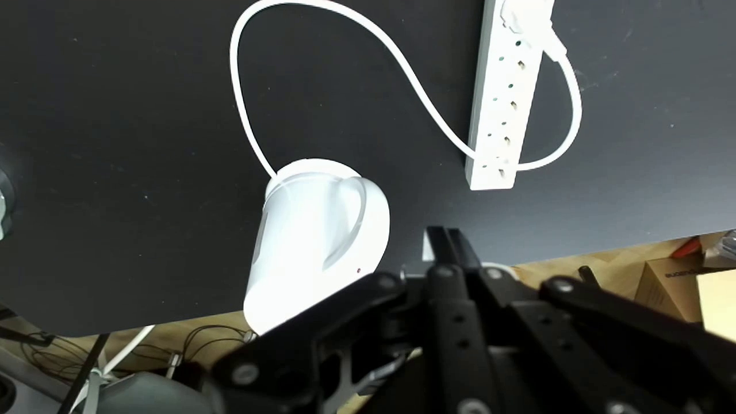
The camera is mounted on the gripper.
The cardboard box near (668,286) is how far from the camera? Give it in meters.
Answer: 1.658
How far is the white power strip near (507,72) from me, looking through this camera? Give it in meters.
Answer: 0.403
